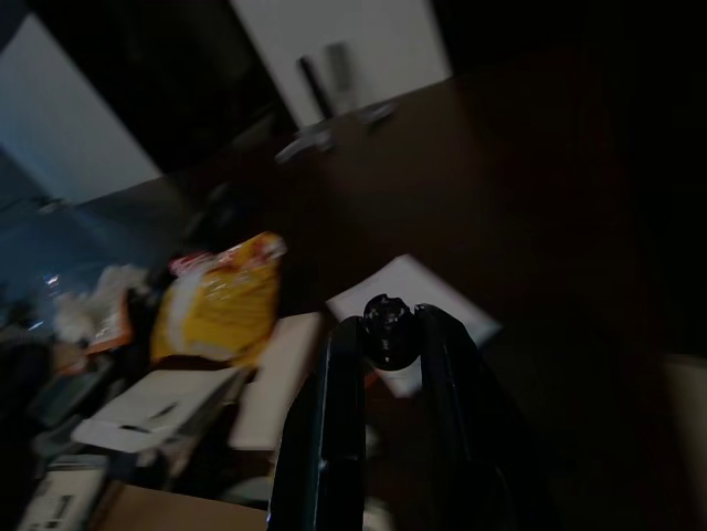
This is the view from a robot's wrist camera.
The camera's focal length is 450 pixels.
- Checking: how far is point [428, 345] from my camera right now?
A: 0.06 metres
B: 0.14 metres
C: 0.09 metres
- C
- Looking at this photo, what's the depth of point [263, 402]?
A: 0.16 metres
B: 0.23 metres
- B
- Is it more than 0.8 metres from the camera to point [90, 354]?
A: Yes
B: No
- B
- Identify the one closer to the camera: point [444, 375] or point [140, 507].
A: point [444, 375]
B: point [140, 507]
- A
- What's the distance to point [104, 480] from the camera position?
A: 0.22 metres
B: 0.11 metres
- A
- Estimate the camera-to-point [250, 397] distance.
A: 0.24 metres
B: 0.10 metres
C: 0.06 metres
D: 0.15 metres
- A
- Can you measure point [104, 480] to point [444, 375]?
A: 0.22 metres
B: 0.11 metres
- A
